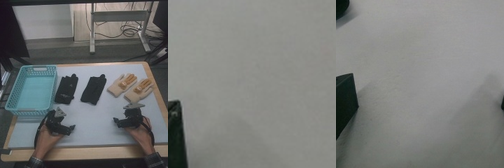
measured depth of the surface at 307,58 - 12.1 centimeters
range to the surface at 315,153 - 10.3 centimeters
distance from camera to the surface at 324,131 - 10.6 centimeters
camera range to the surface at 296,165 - 10.2 centimeters
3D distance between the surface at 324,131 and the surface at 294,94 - 1.7 centimeters
